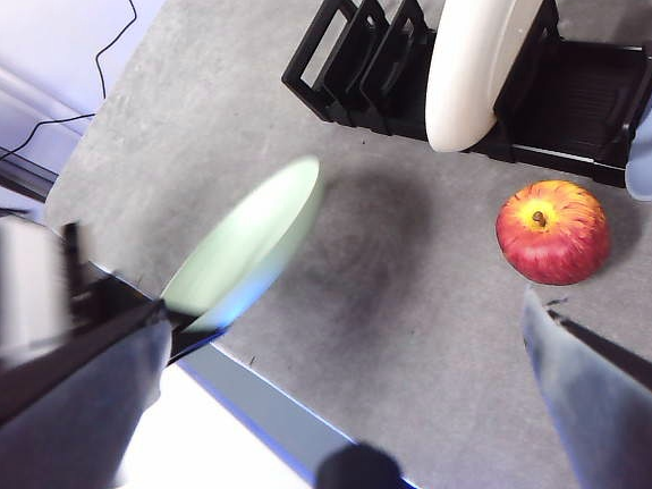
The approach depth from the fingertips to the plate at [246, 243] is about 30cm.
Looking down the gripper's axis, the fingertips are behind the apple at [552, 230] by 20cm.
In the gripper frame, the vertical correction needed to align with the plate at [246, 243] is 12cm down.
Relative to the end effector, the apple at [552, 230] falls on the right.
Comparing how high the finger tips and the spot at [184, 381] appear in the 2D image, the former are higher.
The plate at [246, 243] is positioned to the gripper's left.
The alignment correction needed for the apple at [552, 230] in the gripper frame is 13cm right and 6cm down.
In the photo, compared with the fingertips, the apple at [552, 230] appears higher.
